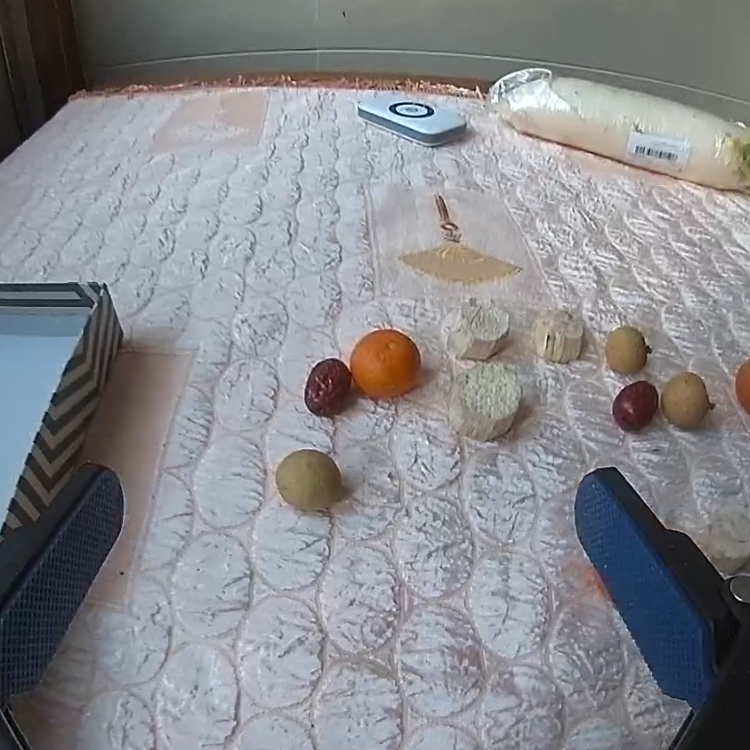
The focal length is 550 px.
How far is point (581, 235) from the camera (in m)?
0.366
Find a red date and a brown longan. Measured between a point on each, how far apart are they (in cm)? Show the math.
Red date: pixel (326, 386), depth ≈ 24.0 cm
Brown longan: pixel (309, 479), depth ≈ 20.1 cm
Offset in the image plane ≈ 3.2 cm
Depth offset = 24.0 - 20.1 = 3.9 cm
Straight-line distance = √(offset in the image plane² + depth offset²) = √(3.2² + 3.9²) = 5.0 cm
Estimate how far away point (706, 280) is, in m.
0.329
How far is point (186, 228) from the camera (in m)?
0.358
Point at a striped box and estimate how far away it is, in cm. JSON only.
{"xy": [71, 384], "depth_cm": 21.3}
